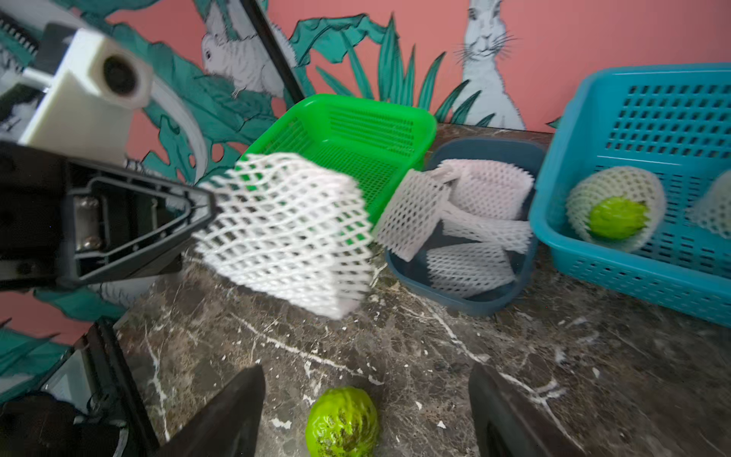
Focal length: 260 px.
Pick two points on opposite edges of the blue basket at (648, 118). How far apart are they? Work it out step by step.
Real span ≈ 24.8 cm
Edge pixels: (630, 67), (630, 294)
Span in the image = 294 − 67 = 227 px
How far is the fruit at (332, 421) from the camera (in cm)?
26.0
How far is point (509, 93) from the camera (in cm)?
44.6
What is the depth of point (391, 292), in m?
0.38
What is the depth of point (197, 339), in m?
0.44
